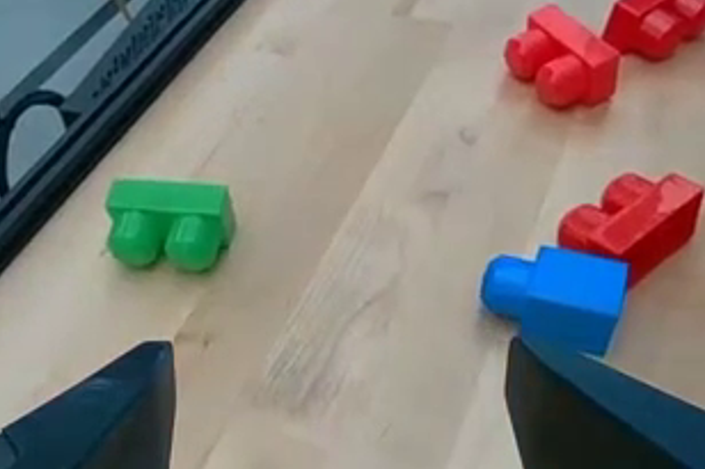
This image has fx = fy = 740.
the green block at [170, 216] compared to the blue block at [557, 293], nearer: the blue block
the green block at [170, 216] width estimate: 42 millimeters
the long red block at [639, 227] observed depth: 339 millimeters
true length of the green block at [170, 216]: 65 millimeters
